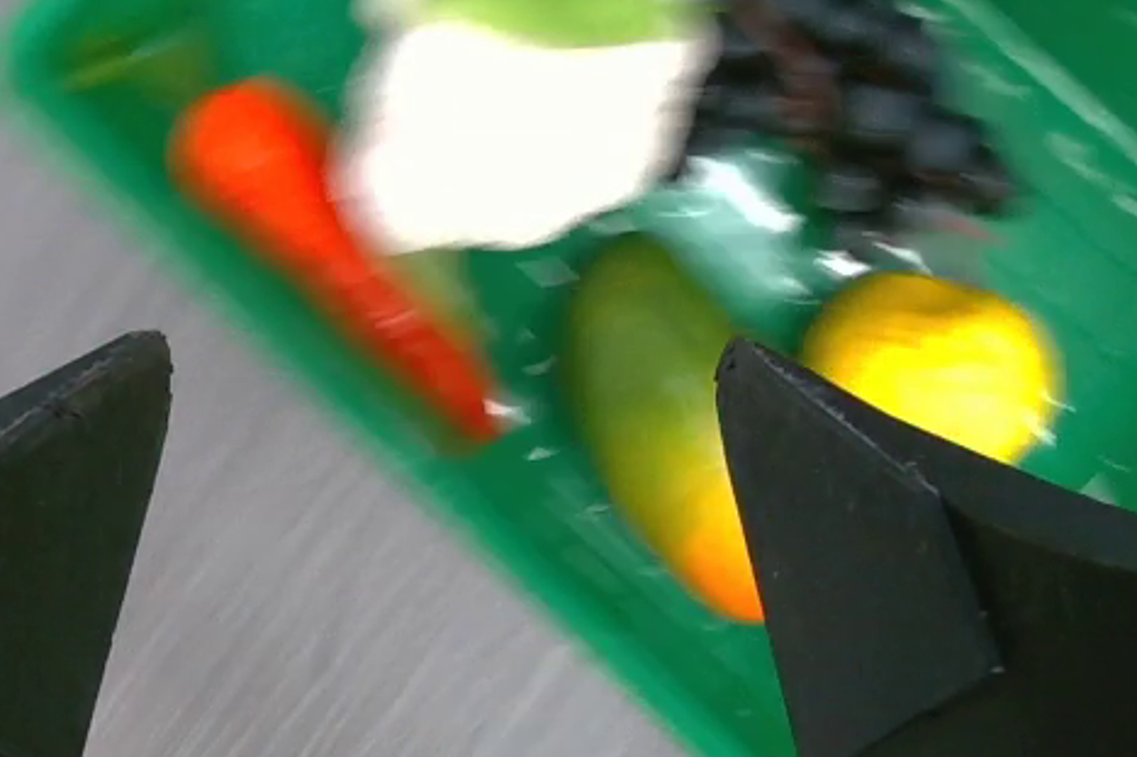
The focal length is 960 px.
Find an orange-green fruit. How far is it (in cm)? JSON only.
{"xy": [643, 337], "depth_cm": 27.9}
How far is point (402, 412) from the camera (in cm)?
28.5
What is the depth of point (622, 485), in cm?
28.3
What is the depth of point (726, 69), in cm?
29.0
